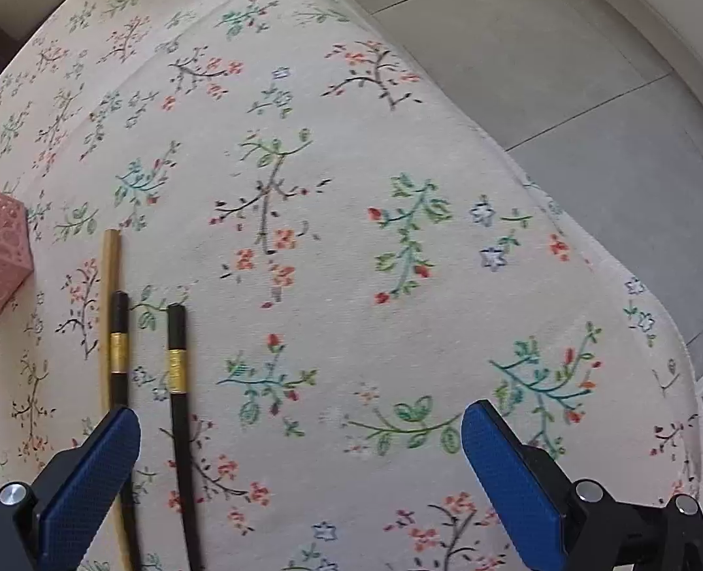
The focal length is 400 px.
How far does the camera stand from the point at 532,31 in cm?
44.9

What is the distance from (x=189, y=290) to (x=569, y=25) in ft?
2.04

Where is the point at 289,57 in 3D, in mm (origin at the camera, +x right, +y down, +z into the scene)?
(-30, -123, 190)

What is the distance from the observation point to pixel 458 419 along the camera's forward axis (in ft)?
0.46

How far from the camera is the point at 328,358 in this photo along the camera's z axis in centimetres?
15.6

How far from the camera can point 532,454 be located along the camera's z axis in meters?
0.08

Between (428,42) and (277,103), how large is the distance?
0.41m

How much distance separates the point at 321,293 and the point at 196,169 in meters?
0.10

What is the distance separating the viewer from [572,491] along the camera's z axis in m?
0.07

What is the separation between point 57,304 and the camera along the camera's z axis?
0.20 meters

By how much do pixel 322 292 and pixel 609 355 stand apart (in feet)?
0.39

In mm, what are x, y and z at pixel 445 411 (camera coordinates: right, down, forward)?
(36, 46, 143)

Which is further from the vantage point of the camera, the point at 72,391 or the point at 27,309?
the point at 27,309

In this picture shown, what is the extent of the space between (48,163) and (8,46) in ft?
2.55

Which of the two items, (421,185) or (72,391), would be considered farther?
(72,391)

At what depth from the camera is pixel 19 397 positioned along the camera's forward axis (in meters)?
0.19

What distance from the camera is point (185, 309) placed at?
0.17 meters

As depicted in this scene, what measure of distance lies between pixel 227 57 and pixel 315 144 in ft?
0.31

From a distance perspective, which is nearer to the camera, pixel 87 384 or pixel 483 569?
pixel 483 569

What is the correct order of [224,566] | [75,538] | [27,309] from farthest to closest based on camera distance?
[27,309] > [224,566] > [75,538]

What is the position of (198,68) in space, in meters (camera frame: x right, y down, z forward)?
(-0.089, -0.133, 0.206)

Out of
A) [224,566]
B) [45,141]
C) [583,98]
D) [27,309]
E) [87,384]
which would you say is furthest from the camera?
[583,98]

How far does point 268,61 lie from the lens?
19.4 centimetres
